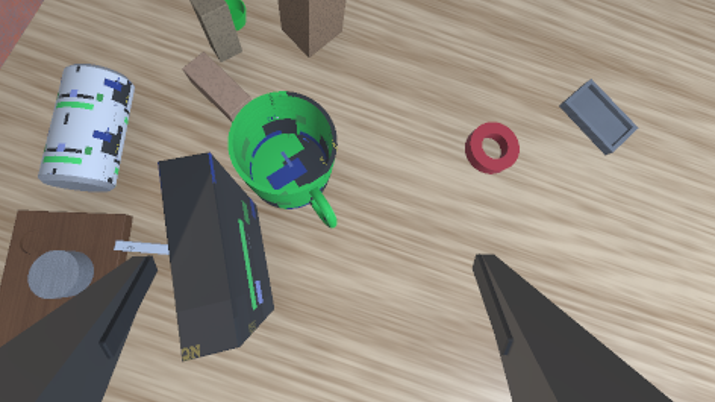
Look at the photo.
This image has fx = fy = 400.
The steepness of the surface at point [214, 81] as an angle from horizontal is 0 degrees.
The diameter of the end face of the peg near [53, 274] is 4.4 cm.
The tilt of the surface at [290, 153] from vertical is 90 degrees.
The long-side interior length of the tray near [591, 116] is 7.5 cm.
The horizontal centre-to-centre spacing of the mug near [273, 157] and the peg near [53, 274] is 24.2 cm.
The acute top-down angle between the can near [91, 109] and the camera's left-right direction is 88 degrees.
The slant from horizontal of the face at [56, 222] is 0 degrees.
